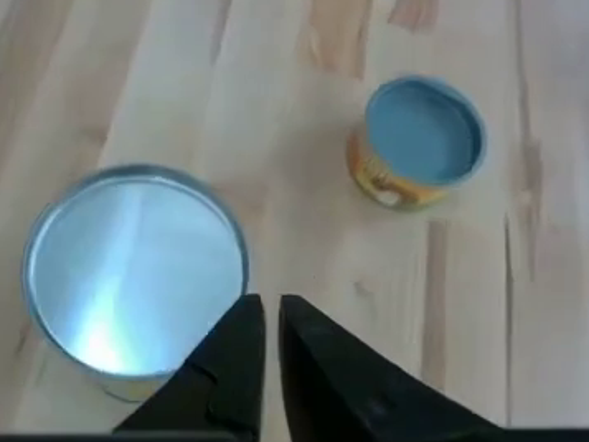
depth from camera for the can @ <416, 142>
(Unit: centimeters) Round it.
28

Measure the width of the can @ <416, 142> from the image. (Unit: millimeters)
60

